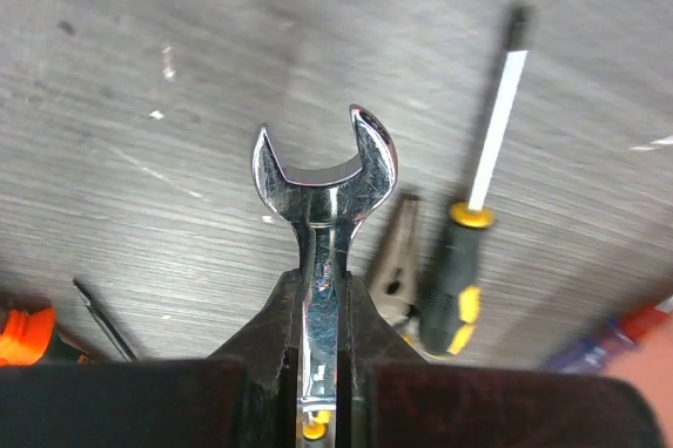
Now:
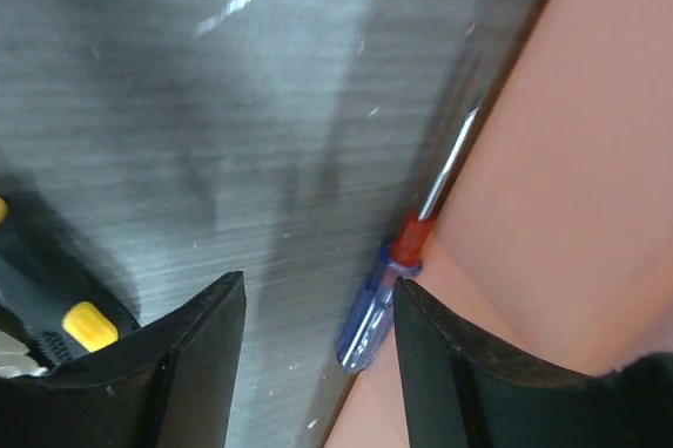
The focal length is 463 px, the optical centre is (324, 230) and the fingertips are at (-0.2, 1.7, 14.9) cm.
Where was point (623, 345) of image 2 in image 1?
out of view
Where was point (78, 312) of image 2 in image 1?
[471, 291]
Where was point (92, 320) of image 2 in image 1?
[472, 300]
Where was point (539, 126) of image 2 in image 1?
out of view
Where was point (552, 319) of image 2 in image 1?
out of view
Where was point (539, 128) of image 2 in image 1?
out of view
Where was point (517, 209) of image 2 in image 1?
out of view
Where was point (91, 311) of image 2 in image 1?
[474, 293]
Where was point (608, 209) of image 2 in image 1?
out of view
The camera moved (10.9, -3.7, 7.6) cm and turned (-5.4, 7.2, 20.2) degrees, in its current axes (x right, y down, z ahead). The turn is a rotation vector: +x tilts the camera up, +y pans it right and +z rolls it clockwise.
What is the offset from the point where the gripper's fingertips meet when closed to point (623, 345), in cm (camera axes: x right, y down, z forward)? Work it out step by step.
Match in image 1: out of view, so can't triangulate
Estimated depth ≈ 13.0 cm
Right of the camera = (x - centre x) * depth / focal length = (623 - 324) * 13.0 / 463 = 8.4 cm
Down from the camera = (y - centre y) * depth / focal length = (345 - 230) * 13.0 / 463 = 3.2 cm
Offset = (right, down, depth) - fingertips = (8.4, 3.2, 13.0) - (-0.2, 1.7, 14.9) = (8.6, 1.5, -1.9) cm
Is that point where the fingertips would close? no
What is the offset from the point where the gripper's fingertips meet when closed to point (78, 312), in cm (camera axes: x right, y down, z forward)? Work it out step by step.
Match in image 1: (471, 291)
Lens distortion: small
With the camera's turn undone = (471, 291) rotated by (5.4, -7.2, -20.2) degrees = (414, 204)
Disparity in x = 414 - 78 = 336 px
Pixels from centre = 414 - 324 = 90 px
Depth = (focal length * move right - pixels from centre * move ahead) / disparity = (463 * 10.9 - 90 * 7.6) / 336 = (5046.7 - 684) / 336 = 4362.7 / 336 = 13.0 cm
Right of the camera = (x - centre x) * depth / focal length = (78 - 324) * 13.0 / 463 = -6.9 cm
Down from the camera = (y - centre y) * depth / focal length = (312 - 230) * 13.0 / 463 = 2.3 cm
Offset = (right, down, depth) - fingertips = (-6.9, 2.3, 13.0) - (-0.2, 1.7, 14.9) = (-6.7, 0.6, -1.9) cm
Is that point where the fingertips would close? no
